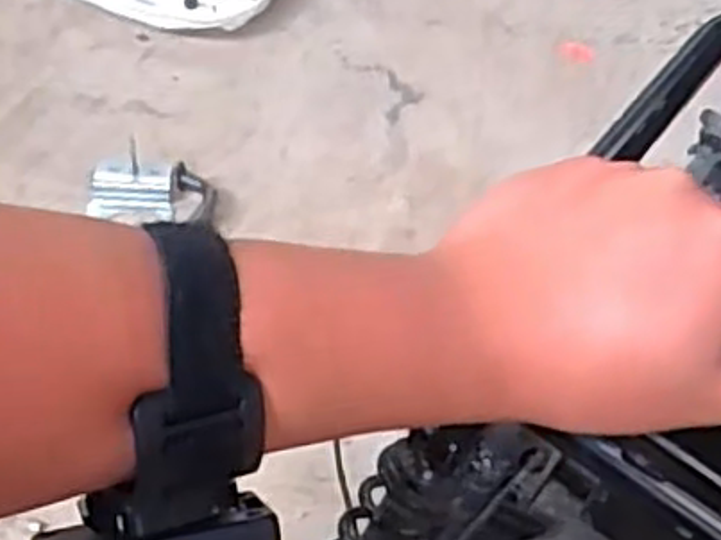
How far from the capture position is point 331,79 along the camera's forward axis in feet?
4.929

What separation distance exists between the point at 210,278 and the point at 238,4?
1.343 metres

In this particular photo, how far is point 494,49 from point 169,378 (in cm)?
144.3

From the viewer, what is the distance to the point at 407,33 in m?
1.611

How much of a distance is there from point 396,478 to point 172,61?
1.116m

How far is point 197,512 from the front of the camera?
0.311 metres

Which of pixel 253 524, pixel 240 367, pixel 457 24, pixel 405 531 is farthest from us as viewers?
pixel 457 24

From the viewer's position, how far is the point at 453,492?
0.490 m

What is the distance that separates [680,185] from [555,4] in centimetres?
139.7

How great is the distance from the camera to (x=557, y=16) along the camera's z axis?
5.455ft

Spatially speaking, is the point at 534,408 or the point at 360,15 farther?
the point at 360,15

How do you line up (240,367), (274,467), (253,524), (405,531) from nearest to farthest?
(240,367), (253,524), (405,531), (274,467)

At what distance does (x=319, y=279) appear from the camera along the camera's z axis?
31.3 cm

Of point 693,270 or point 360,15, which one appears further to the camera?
point 360,15

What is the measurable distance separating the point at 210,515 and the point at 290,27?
132.8 centimetres

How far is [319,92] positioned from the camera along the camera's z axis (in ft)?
4.860

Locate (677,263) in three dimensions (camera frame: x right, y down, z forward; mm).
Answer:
(94, -2, 335)

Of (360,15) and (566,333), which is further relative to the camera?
(360,15)

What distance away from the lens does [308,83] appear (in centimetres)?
148.6

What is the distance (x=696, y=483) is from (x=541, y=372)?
0.073 meters

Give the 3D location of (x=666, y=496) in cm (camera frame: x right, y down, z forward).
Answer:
(10.2, 7.5, 37.3)

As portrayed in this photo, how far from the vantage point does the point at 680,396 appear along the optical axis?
34.0 cm

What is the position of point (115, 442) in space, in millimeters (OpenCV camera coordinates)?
(-62, 44, 280)
